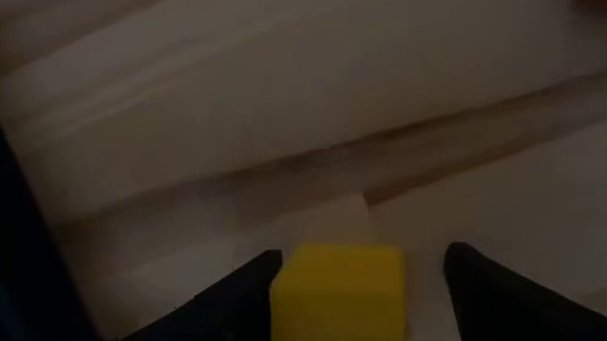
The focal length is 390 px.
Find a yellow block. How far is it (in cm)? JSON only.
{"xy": [338, 282], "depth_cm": 8.5}
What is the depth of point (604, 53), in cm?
8.7
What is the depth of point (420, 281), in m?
0.108
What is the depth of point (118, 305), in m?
0.127
